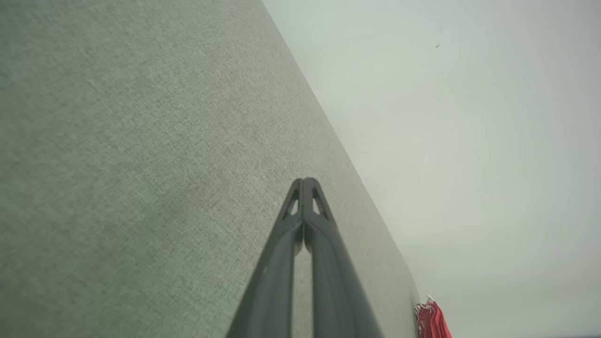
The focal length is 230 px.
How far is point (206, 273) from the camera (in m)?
0.152
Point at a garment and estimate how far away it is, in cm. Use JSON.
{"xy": [432, 318], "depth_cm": 51.5}
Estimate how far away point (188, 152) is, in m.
0.167
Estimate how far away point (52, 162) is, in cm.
10.5
